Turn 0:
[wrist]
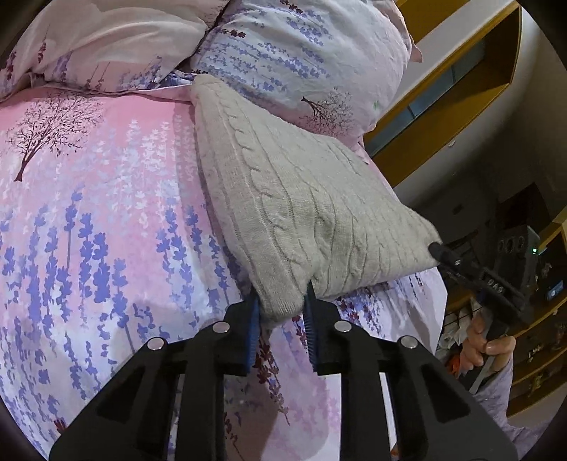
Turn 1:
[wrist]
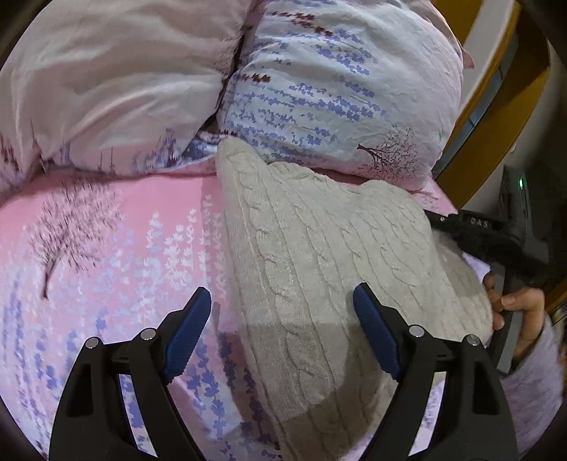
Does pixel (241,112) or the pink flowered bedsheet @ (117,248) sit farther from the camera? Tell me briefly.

I think pixel (241,112).

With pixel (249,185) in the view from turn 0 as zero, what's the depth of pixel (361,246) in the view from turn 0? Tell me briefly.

Pixel (361,246) in the view from turn 0 sits 1 in further back.

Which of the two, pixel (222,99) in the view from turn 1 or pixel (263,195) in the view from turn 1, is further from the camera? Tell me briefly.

Pixel (222,99) in the view from turn 1 lies farther out.

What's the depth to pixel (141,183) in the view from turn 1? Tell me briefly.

Roughly 7 in from the viewpoint.

